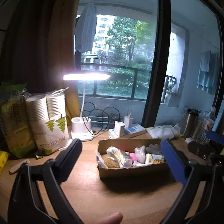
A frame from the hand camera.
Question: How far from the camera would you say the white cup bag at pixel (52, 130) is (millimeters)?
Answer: 317 millimeters

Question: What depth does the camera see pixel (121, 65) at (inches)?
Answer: 23 inches

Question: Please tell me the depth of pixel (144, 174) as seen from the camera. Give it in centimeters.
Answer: 29 centimeters

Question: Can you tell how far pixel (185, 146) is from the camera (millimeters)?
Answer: 433 millimeters

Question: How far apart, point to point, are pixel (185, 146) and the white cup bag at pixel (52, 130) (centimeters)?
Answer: 60 centimeters

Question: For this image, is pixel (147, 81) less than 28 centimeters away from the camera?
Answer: no

